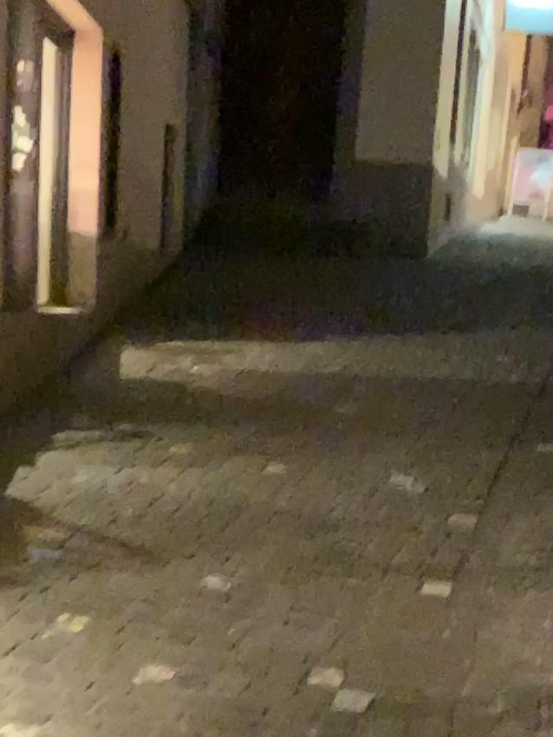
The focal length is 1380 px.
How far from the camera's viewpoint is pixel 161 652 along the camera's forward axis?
3.46 metres

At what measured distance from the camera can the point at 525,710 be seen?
10.5 ft

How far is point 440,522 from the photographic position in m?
4.57

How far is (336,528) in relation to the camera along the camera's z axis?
4.50 m

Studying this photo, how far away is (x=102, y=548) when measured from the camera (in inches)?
165

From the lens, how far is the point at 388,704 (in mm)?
3231
